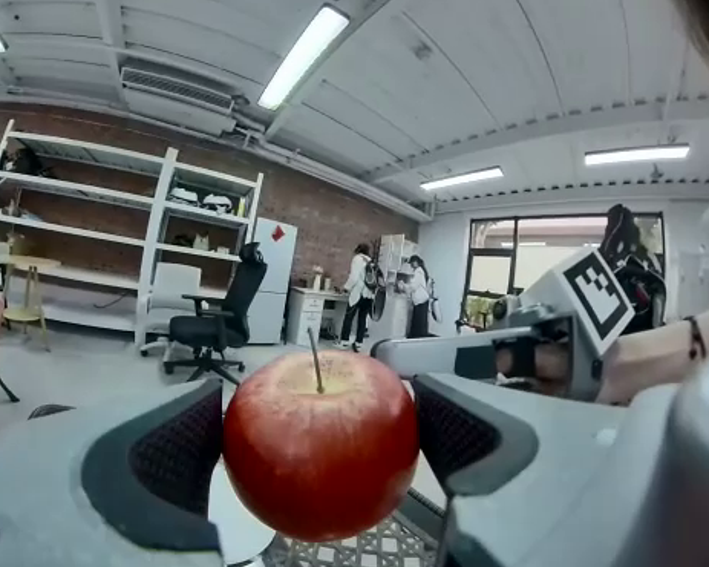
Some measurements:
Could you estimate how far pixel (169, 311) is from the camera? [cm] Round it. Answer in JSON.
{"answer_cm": 174}
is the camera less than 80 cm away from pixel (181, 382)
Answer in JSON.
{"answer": false}
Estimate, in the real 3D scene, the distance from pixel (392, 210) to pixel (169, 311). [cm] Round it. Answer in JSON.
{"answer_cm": 425}
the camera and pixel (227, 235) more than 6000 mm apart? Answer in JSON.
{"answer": false}
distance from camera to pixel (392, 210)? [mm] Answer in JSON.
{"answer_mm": 4655}
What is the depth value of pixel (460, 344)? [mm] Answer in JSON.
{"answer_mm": 127}
